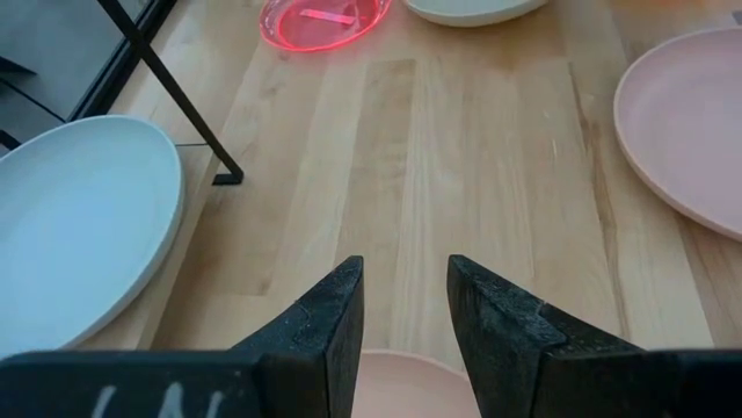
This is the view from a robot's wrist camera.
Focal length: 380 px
Moving straight along its axis, the tool tip reaches the level of the neon pink plate seen at (305, 24) after 38.0 centimetres.
The TCP must translate sideways to align with the neon pink plate seen at (305, 24), by 9.0 centimetres to the left.
In the wrist camera frame, the gripper points at the neon pink plate seen at (305, 24) by going up.
